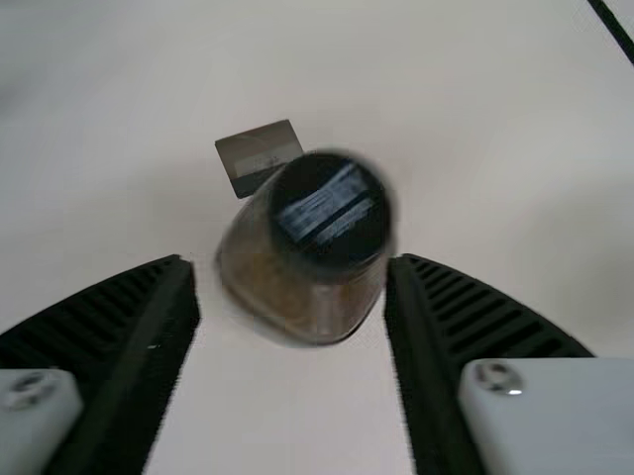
foreground pick, point [57, 388] vs point [577, 240] - point [57, 388]
nearer of point [336, 405] and point [225, 124] - point [336, 405]
point [79, 98] depth - 29.1 cm
closest to lens, point [529, 197] or point [209, 295] - point [209, 295]
real distance point [57, 388] to point [577, 240] - 36.0 cm
distance from point [336, 405] to point [79, 98] - 29.2 cm
